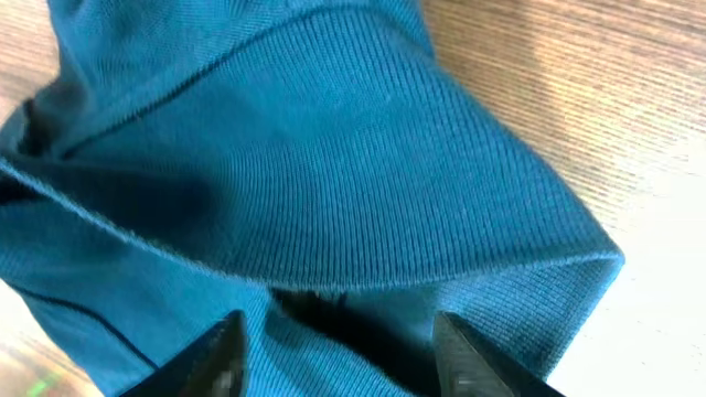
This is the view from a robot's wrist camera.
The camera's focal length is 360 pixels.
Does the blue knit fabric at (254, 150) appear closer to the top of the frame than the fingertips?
yes
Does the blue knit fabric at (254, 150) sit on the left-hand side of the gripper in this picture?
yes
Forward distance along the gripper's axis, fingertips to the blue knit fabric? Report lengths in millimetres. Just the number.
95
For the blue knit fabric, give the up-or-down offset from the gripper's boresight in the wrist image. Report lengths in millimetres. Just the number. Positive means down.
-20
